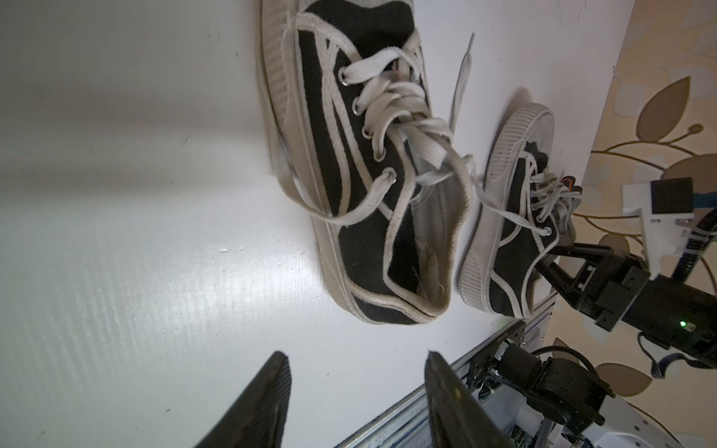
(1) How far does the hand need to go straight ahead to be even with the shoe at (x=369, y=159) (millimetres)?
Solution: About 75 millimeters
(2) What vertical jog, in the gripper's frame, puts the fingertips in line with the shoe at (x=369, y=159) (millimetres)?
Solution: Up 55 millimeters
(3) Estimate how far the shoe at (x=369, y=159) sits to the left or right of the gripper tips. Use millimetres.
Solution: Right 7 millimeters
